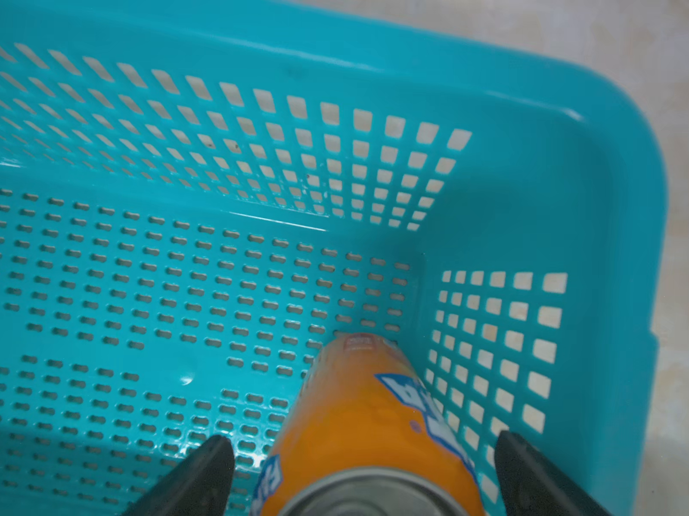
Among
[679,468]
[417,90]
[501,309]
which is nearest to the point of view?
[417,90]

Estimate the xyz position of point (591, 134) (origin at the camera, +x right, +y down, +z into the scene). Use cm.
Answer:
(6.8, -3.2, 7.6)

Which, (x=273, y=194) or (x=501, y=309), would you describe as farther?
(x=273, y=194)

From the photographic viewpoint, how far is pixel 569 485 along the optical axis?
0.062m

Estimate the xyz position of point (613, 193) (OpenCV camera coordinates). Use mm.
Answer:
(74, -17, 75)

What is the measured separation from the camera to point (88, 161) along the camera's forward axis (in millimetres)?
175

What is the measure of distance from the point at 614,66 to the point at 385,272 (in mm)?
190

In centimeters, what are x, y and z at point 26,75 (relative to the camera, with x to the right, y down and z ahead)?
(-11.5, -6.2, 11.8)

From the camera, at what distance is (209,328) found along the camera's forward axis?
0.603ft

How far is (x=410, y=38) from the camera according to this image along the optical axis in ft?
0.264

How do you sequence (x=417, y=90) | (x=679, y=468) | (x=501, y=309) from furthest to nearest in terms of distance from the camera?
1. (x=679, y=468)
2. (x=501, y=309)
3. (x=417, y=90)

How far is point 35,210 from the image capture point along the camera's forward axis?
0.193m

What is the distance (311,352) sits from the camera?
0.584 ft

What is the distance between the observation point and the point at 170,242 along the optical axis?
188 mm

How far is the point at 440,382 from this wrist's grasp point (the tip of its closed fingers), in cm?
7.7

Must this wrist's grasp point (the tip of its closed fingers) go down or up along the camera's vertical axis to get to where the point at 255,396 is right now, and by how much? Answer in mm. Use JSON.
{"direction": "down", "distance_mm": 25}

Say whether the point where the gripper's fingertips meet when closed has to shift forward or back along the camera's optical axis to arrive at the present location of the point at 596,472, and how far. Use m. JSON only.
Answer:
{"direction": "back", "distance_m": 0.022}

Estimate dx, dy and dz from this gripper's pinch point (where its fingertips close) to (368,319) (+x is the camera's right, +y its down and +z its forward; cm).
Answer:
(0.8, -2.0, 8.5)

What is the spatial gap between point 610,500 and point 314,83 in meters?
0.137

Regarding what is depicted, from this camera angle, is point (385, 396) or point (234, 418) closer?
point (385, 396)

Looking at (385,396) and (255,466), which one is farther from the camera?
(255,466)

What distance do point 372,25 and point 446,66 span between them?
0.075 ft

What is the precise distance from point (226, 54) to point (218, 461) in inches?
4.16

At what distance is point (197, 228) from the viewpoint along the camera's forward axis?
18.7 centimetres

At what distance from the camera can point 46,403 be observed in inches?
7.34

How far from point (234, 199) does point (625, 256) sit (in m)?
0.183

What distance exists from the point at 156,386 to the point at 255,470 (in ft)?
0.256
